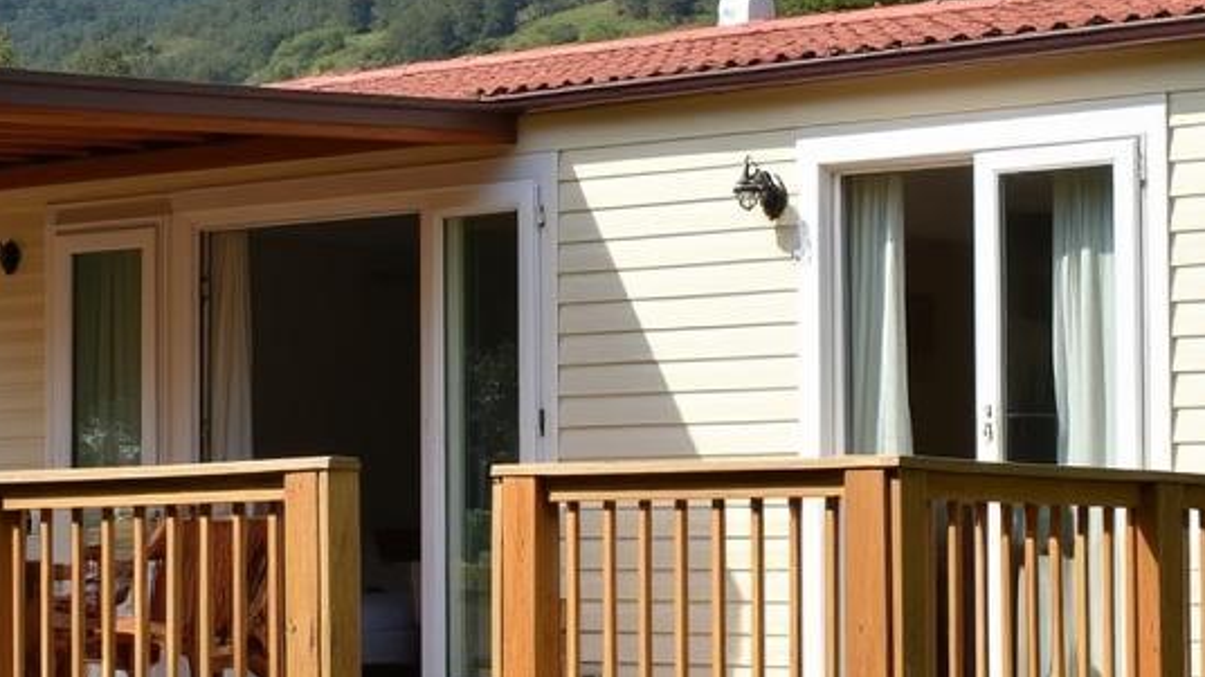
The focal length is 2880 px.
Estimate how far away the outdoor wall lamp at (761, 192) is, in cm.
973.4
